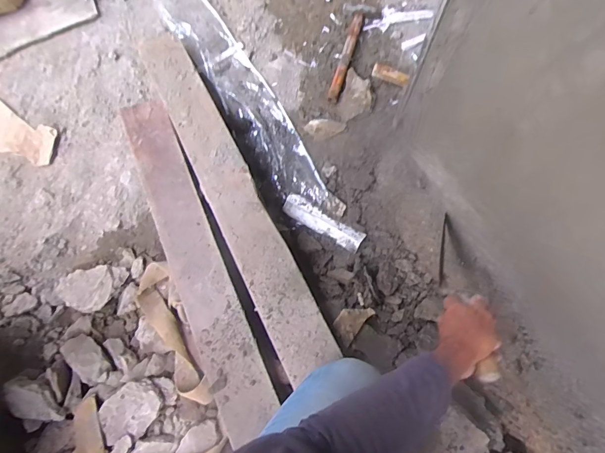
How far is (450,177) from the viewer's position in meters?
0.65

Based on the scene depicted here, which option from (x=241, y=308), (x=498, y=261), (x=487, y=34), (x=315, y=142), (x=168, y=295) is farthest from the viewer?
(x=315, y=142)

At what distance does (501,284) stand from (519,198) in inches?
7.21

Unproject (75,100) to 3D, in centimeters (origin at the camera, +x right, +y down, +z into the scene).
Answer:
(-65.7, -36.5, 113.7)

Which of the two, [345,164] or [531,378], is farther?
[345,164]

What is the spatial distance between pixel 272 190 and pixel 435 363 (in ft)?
2.10

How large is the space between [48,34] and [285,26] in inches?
31.17

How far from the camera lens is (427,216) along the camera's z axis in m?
0.82

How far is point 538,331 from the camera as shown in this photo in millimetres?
579

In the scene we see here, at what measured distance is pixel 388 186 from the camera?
935 millimetres

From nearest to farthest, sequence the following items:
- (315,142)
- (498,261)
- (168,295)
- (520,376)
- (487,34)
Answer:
(487,34) → (498,261) → (520,376) → (168,295) → (315,142)

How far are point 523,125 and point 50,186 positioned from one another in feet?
3.67

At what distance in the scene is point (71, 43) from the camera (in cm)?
118.0

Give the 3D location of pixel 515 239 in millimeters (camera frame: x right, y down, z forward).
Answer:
(295, 18, 543)

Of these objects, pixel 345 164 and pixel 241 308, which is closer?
pixel 241 308

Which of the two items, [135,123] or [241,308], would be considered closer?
[241,308]

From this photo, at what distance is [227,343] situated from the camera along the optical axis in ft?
2.58

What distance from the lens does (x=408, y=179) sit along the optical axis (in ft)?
2.81

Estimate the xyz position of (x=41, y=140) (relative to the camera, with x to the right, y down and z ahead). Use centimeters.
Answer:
(-77.2, -25.4, 115.9)

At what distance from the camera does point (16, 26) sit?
115.8cm

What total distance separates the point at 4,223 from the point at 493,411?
1306 mm

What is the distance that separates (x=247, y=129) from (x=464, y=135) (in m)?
0.62

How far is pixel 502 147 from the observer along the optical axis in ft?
1.59
